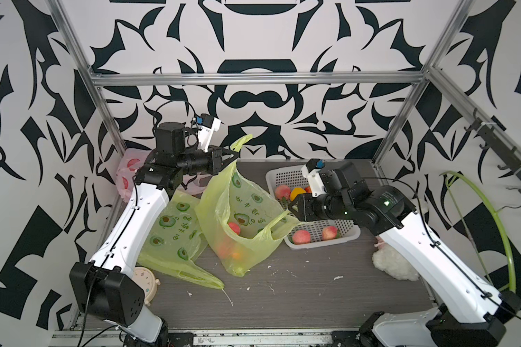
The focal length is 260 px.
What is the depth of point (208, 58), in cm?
91.3
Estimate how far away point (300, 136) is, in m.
1.172
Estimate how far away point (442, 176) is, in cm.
87.0
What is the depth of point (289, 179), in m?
1.083
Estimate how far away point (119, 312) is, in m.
0.431
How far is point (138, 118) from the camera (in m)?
1.090
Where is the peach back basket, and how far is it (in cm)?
(329, 232), 92.5 cm
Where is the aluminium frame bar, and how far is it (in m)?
(96, 77), 0.930 m
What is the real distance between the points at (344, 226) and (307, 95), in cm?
51.9
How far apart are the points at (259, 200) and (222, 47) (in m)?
0.535
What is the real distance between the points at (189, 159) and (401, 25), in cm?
80.4
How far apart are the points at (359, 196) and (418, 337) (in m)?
0.311
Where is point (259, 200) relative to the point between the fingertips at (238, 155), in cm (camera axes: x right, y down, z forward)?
6.1, 12.8, 5.1
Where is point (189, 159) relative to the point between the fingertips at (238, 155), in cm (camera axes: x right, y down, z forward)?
-11.7, 2.3, -9.3
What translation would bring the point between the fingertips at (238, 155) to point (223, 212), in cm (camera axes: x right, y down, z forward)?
-4.4, 16.1, 2.2
